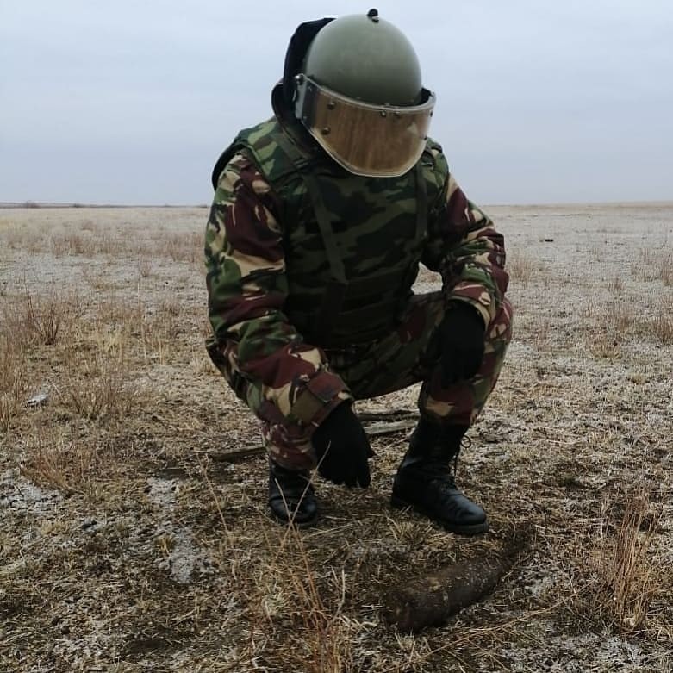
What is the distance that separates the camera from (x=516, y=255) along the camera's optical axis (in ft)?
39.8

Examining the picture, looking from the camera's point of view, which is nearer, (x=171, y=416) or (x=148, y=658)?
(x=148, y=658)

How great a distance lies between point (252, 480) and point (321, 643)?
3.87ft

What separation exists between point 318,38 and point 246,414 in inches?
76.7

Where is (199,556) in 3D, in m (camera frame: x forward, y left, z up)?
(2.23, 0.42, -0.67)

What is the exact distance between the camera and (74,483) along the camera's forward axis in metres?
2.69

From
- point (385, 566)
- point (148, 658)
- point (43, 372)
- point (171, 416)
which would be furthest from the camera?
point (43, 372)

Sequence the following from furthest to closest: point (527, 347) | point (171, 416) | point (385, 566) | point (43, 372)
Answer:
point (527, 347) > point (43, 372) > point (171, 416) > point (385, 566)

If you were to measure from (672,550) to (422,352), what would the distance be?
996 mm

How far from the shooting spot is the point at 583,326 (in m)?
5.87

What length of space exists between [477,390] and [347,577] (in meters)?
0.72

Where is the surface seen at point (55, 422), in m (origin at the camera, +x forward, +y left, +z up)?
(3.42, 1.31, -0.40)

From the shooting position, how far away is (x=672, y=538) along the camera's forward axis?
2.28 meters

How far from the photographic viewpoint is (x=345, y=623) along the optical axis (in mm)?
1857

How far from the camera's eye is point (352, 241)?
2.29 metres

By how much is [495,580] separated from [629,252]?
1152 centimetres

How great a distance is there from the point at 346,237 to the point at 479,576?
1068 millimetres

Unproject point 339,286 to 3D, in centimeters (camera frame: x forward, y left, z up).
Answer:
(230, -1, 16)

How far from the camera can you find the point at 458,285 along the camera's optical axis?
2.34 meters

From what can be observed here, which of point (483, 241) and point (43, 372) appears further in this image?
point (43, 372)

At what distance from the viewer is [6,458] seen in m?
2.99

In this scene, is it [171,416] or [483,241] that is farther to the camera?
[171,416]

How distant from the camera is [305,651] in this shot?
68.9 inches
